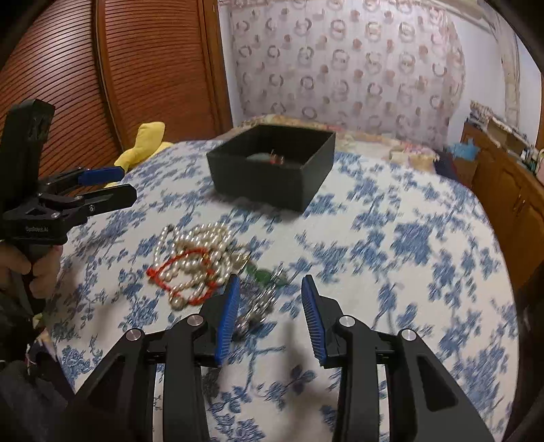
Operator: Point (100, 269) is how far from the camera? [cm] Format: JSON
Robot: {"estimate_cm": 19.0}
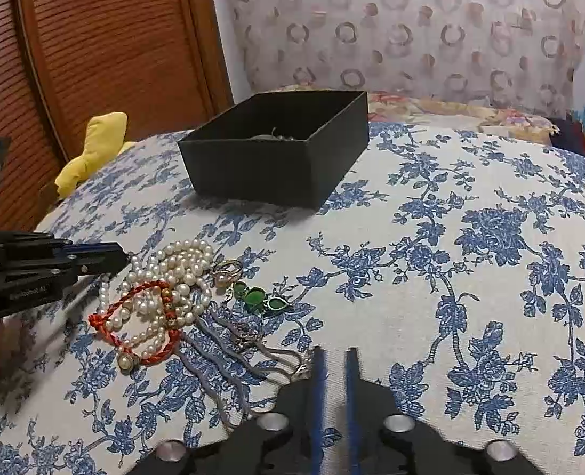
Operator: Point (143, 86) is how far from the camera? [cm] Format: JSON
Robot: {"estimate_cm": 102.8}
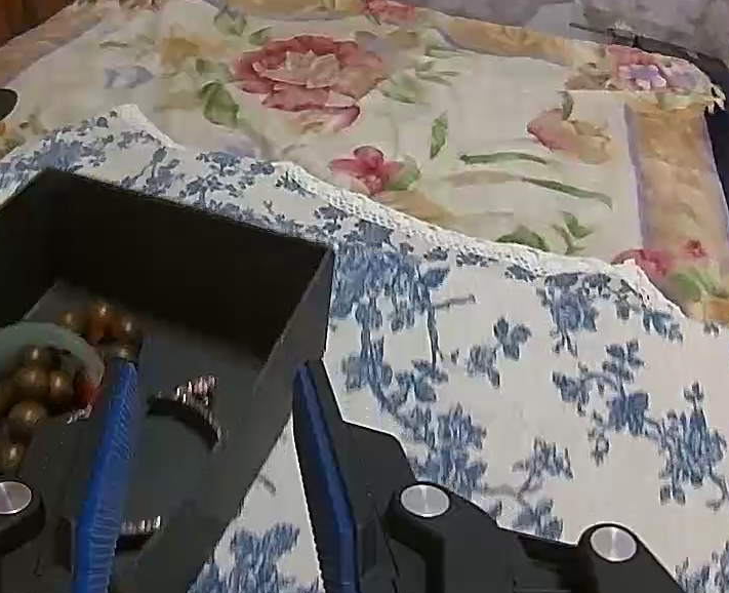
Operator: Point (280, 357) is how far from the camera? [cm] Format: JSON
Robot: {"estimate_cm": 18.5}
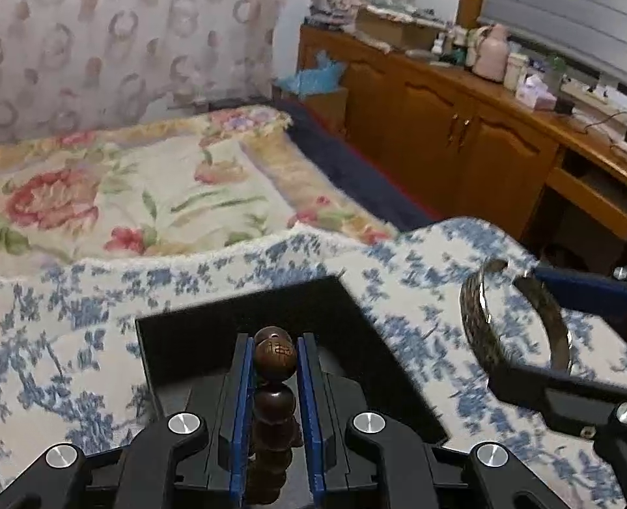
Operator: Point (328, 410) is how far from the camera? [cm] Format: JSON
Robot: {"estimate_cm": 8.6}
